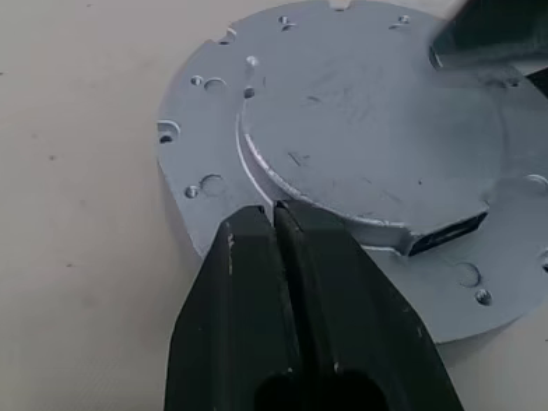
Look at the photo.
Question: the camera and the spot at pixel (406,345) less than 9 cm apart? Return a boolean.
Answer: True

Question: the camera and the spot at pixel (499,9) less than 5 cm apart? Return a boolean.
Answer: False

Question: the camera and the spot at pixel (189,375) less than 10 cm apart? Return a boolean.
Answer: True

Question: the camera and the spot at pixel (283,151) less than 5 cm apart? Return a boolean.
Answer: False

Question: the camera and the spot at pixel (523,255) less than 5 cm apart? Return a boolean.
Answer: False

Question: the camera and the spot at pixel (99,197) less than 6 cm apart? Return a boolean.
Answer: False

